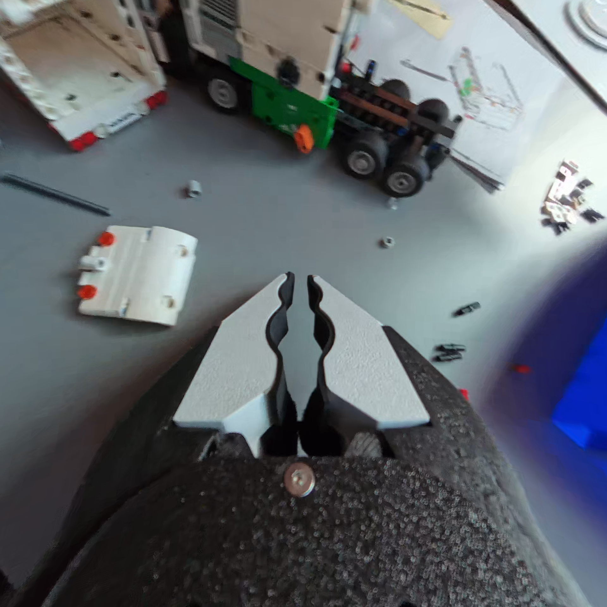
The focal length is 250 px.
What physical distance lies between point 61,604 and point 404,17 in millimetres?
386

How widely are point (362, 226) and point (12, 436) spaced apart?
233 millimetres

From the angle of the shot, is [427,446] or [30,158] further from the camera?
[30,158]

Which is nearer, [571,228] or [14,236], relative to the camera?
[14,236]

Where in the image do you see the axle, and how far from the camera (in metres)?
[56, 195], 0.159 metres

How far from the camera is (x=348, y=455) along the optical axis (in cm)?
5.7

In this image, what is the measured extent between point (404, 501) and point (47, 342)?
0.185 meters

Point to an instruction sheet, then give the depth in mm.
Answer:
(476, 88), 234 mm

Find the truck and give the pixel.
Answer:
(295,82)

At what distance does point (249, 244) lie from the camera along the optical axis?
171mm

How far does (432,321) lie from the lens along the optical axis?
176 millimetres

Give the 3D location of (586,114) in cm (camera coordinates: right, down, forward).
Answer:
(27.9, -18.7, 25.1)

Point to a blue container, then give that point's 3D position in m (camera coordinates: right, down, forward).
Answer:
(584, 394), at (0.181, 0.059, 0.164)

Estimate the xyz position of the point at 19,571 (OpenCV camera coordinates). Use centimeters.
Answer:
(-13.0, 12.2, 11.6)

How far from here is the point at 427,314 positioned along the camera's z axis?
0.581 feet

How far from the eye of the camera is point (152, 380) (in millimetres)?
143

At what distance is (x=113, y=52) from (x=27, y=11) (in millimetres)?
70

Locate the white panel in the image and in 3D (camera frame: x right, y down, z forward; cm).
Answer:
(137, 276), at (-9.3, -1.5, 14.3)

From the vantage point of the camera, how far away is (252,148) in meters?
0.189

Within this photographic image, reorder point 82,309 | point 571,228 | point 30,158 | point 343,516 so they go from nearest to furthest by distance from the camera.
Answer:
point 343,516, point 82,309, point 30,158, point 571,228

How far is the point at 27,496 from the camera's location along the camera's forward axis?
0.123 meters

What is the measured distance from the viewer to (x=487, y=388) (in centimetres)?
17.0
